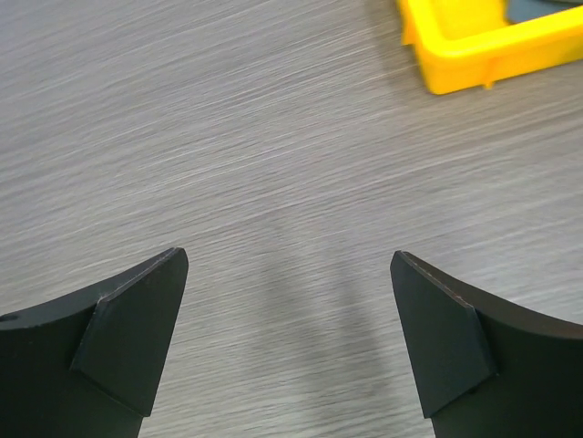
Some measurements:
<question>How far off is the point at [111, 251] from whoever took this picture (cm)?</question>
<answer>29.6 centimeters</answer>
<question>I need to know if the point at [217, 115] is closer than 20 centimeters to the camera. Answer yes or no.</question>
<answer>No</answer>
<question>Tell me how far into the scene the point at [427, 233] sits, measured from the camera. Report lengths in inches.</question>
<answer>9.7 inches</answer>
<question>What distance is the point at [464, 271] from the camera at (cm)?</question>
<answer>23.4 centimeters</answer>
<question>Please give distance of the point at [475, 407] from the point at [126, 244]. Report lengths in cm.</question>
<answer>28.0 centimeters</answer>
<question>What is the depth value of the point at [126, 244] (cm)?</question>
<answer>29.5 centimeters</answer>
